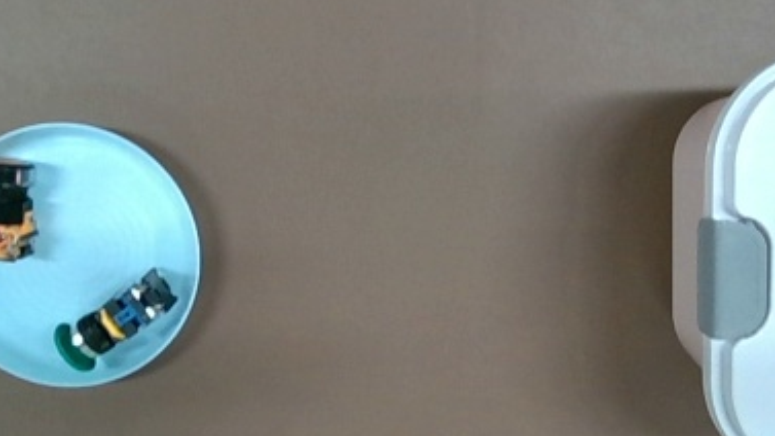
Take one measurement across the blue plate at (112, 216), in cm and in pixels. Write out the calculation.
Physical span ≈ 18.2 cm
Edges: (65, 124), (65, 385)
Apparent span = 385 - 124 = 261 px
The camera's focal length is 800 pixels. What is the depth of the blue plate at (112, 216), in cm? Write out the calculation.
Depth = focal length × physical span / apparent span = 800 × 18.2 / 261 = 55.8 cm
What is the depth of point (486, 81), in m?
0.559
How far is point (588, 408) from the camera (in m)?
0.584
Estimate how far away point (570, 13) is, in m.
0.556
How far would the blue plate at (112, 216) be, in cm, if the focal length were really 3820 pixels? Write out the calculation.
Depth = focal length × physical span / apparent span = 3820 × 18.2 / 261 = 266.4 cm
